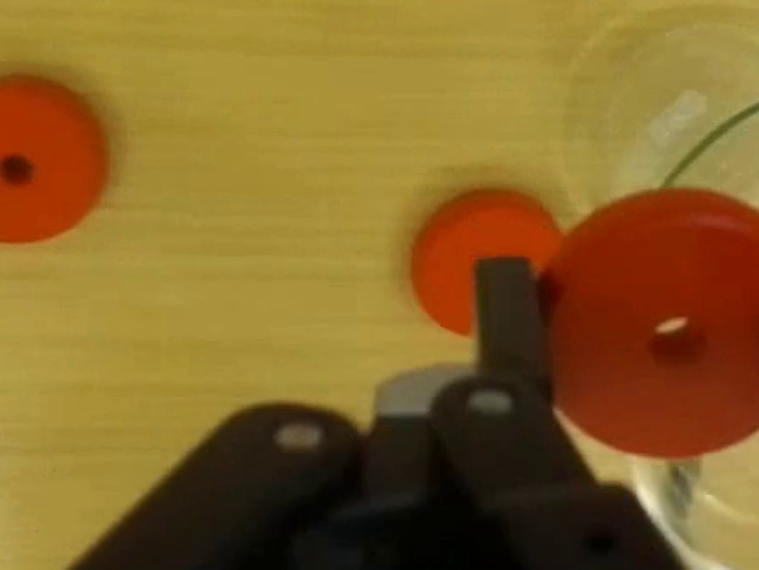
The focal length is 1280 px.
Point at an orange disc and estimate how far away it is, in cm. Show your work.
Position in the image: (16, 139)
Edge pixels: (16, 77), (16, 242)
Span in pixels = 242 - 77 = 165 px
True span: about 3.6 cm
Depth = focal length * true span / span in pixels = 1280 * 3.6 / 165 = 27.9 cm
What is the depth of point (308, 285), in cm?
30.5
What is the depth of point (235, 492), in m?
0.109
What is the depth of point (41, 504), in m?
0.318
